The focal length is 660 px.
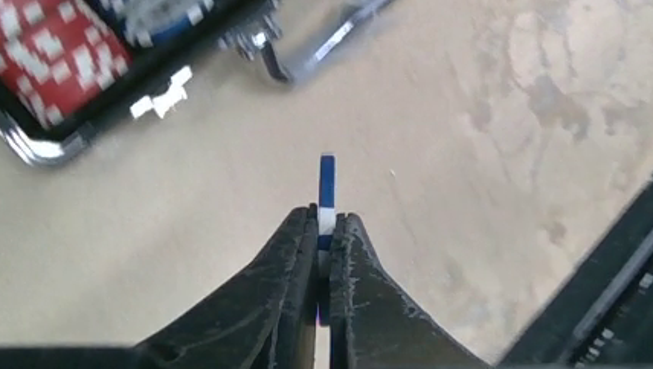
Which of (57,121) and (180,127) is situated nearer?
(57,121)

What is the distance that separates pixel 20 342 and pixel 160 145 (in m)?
0.09

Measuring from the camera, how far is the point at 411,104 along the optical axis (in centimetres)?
32.8

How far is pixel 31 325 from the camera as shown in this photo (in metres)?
0.26

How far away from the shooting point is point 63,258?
0.27m

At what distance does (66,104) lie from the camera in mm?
224

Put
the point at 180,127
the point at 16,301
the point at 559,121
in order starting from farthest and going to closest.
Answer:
the point at 559,121 → the point at 180,127 → the point at 16,301

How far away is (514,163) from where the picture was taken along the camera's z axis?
0.35m

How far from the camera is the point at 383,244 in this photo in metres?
0.32

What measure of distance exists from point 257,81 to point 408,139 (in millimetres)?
82

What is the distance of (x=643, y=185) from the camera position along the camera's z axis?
391 mm

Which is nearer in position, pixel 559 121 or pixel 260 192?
pixel 260 192

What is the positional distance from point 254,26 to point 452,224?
0.478 ft

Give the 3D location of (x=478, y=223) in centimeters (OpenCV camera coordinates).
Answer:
(8.0, 2.0, 34.2)

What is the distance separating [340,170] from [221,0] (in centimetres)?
10.1

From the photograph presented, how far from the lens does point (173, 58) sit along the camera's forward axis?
248 mm

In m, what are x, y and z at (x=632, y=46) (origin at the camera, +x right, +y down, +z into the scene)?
(0.191, -0.086, 0.391)

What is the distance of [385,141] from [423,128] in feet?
0.08

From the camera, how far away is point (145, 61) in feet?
0.78

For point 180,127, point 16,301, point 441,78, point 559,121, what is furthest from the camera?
point 559,121

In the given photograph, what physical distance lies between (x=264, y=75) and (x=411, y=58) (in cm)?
7.9

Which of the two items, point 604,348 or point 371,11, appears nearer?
point 371,11

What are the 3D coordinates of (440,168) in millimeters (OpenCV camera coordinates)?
(58, -9, 334)
